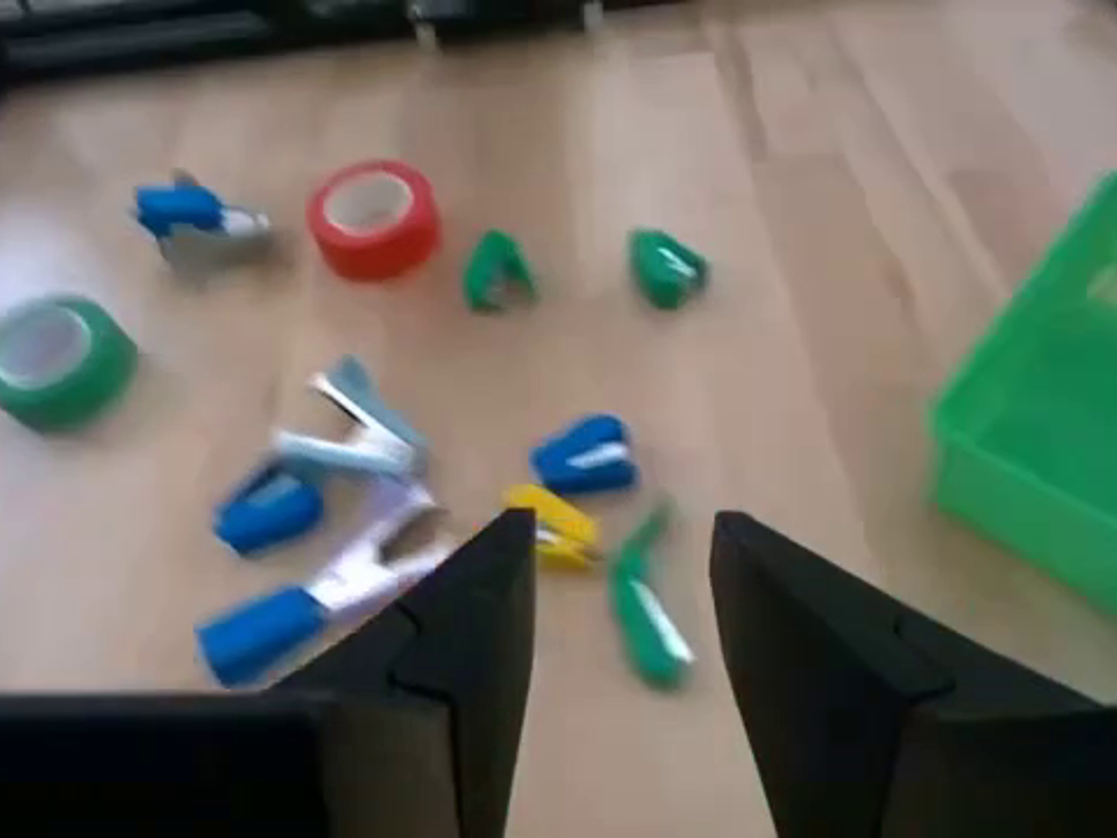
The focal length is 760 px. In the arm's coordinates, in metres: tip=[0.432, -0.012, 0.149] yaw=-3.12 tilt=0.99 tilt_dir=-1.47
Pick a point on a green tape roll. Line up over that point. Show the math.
Green tape roll: pixel (57, 352)
Going straight down, the gripper lands at: (655, 770)
Error right in the picture ≈ -0.254 m
Error up in the picture ≈ 0.170 m
Picture right, in the arm's axes = (cos(yaw), sin(yaw)) = (cos(-3.12), sin(-3.12)) = (-1.000, -0.022)
Picture up, in the arm's axes = (-sin(yaw), cos(yaw)) = (0.022, -1.000)
Move = error right × picture right + error up × picture up = -0.254 × (-1.000, -0.022) + 0.170 × (0.022, -1.000) = (0.258, -0.164) m
Target = tip + move = (0.432, -0.012) + (0.258, -0.164) = (0.690, -0.176) m
Distance to move = √(0.258² + (-0.164)²) = 0.306 m
Lined up already (within 0.02 m)? 0.306 ≥ 0.02, so no
